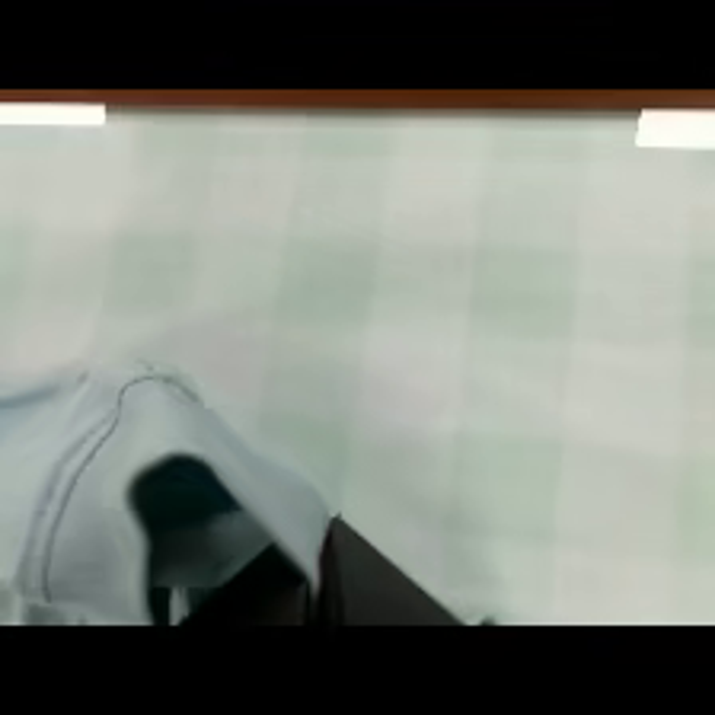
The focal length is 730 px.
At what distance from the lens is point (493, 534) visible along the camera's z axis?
10.70 inches

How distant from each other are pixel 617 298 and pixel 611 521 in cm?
8.4

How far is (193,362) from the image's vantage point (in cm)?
30.8

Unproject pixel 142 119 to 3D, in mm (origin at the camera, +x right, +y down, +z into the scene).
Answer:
(-77, -127, 334)

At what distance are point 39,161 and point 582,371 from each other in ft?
0.846

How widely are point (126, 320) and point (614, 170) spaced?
0.685ft

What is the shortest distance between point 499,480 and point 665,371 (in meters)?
0.072

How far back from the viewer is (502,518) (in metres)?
0.272

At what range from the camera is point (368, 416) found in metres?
0.289

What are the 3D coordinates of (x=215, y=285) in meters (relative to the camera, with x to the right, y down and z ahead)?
(-0.040, -0.048, 0.312)

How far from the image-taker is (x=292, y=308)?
302mm

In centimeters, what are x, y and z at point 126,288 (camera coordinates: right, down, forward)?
(-8.1, -4.8, 32.1)

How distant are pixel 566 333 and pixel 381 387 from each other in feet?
0.241

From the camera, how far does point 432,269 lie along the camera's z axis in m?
0.293

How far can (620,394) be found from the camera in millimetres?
271

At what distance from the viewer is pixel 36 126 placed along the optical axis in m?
0.345

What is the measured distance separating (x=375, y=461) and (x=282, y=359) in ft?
0.186

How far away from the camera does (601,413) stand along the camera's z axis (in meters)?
0.271
